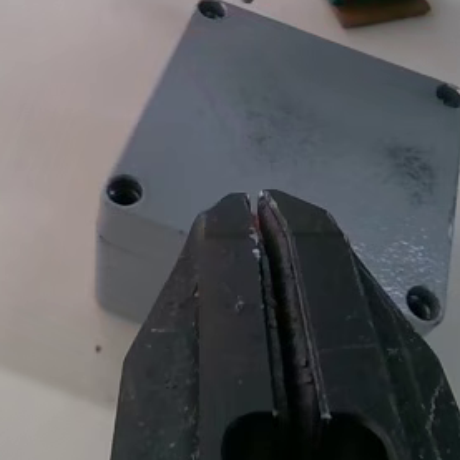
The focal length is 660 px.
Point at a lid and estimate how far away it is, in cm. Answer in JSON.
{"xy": [299, 132], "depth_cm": 15.4}
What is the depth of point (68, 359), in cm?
16.9
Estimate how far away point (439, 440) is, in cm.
5.8
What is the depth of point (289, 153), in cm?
15.0
